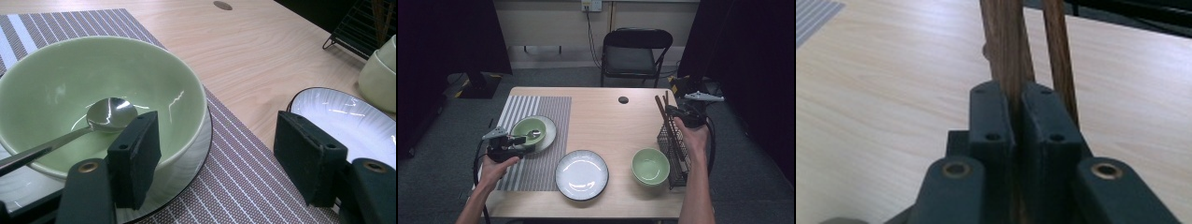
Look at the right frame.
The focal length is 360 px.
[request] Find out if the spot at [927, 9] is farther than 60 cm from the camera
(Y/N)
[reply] N
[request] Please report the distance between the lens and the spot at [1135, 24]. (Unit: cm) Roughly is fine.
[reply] 136 cm
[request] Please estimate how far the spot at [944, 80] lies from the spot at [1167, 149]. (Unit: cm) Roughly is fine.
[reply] 22 cm
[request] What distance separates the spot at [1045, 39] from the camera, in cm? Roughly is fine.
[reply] 42 cm
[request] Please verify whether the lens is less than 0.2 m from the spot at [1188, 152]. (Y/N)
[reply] N
